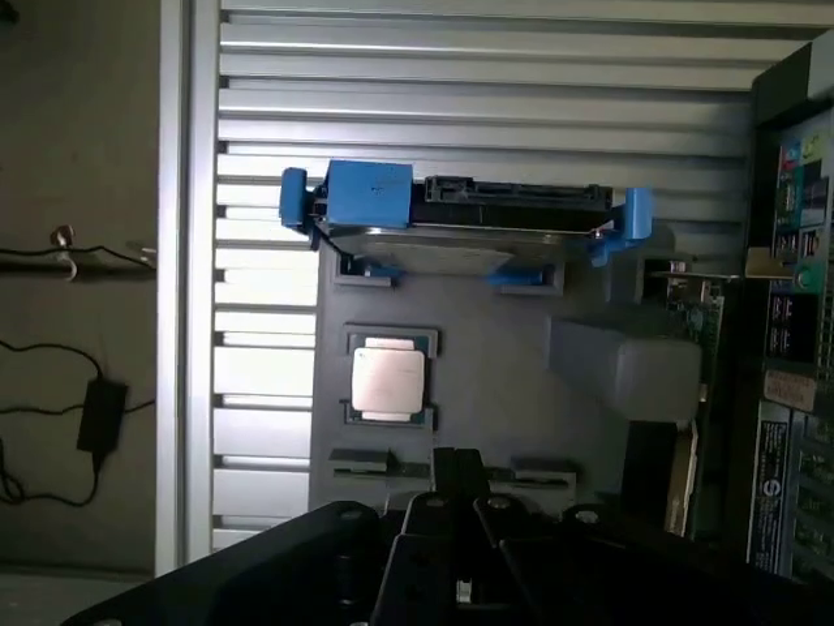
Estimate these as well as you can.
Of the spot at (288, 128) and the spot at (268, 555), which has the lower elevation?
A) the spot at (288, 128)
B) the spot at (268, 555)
A) the spot at (288, 128)
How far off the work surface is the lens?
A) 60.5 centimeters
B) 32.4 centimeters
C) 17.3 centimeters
B) 32.4 centimeters
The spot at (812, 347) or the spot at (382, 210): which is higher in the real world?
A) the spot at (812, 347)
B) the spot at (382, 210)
B) the spot at (382, 210)
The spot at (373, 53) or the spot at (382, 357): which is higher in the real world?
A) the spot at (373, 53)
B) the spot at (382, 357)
B) the spot at (382, 357)
